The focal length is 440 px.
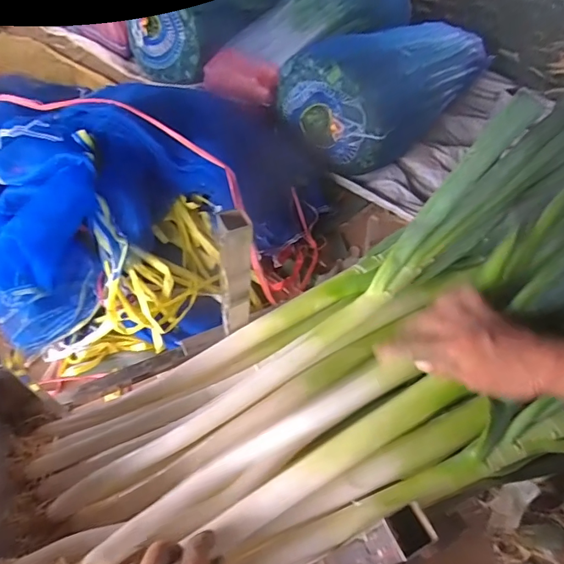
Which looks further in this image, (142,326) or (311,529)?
(142,326)

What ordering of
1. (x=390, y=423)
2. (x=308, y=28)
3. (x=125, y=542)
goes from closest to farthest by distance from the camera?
(x=125, y=542) < (x=390, y=423) < (x=308, y=28)

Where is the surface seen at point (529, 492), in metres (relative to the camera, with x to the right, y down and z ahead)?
(0.378, 0.321, 0.672)

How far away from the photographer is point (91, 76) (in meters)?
1.34

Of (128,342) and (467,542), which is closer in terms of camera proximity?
(467,542)

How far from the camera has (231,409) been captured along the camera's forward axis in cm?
44.3

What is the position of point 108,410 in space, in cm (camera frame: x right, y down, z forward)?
(-19.7, 14.6, 49.8)

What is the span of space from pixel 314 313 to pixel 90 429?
0.28m

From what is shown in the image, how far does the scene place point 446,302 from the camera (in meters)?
0.42

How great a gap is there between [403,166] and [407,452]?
0.86 m

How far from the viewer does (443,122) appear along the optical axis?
50.63 inches

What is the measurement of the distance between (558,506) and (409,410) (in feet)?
1.57

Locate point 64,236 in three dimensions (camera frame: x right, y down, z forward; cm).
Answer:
(-36.9, -7.8, 74.6)

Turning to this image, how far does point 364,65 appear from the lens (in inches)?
37.11

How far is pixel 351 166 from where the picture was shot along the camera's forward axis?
1.03 metres

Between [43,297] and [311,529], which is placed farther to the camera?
[43,297]

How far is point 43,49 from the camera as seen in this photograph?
55.63 inches

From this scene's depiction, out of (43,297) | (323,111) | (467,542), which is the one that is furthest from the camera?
(323,111)

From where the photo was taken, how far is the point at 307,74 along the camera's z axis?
0.99 m

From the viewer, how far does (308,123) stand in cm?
107.0

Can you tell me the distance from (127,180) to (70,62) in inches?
32.97

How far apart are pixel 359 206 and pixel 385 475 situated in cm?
75.0

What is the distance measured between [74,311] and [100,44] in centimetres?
105.4
